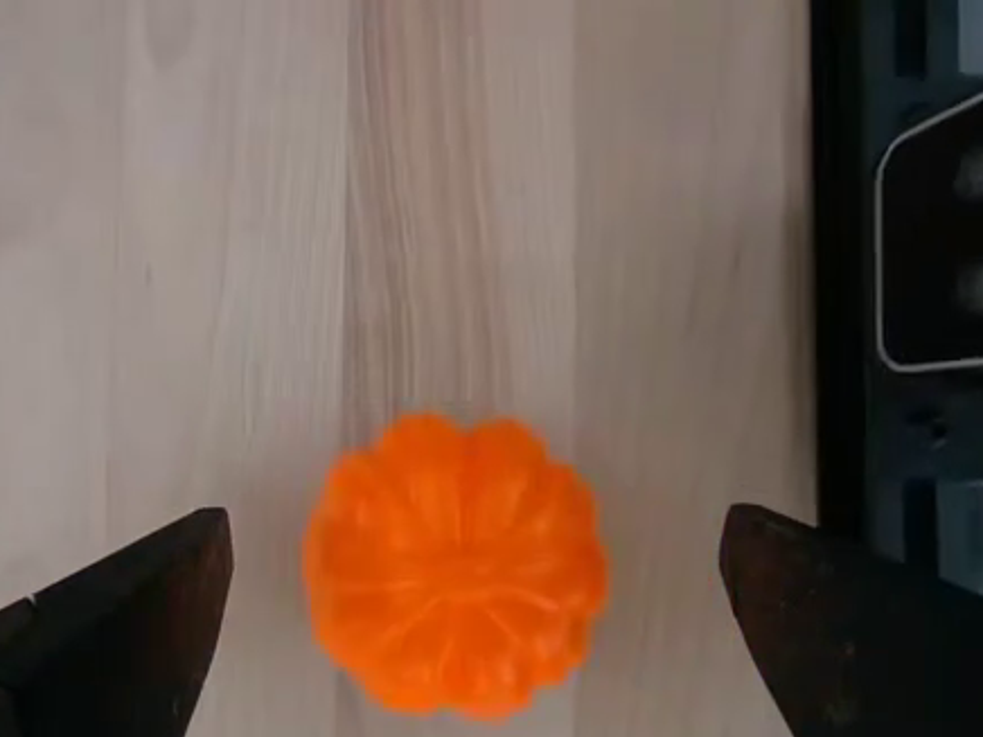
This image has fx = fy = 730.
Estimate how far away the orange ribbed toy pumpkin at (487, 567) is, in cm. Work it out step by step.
True size ~ 4.8 cm
Edge pixels: (304, 557), (606, 574)
Size in the image = sqrt((606 - 304)**2 + (574 - 557)**2) = 302 px
Distance = focal length * true size / size in the image = 730 * 4.8 / 302 = 11.6 cm
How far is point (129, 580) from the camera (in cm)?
7.7
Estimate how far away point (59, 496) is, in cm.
14.5
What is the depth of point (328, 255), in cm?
14.8
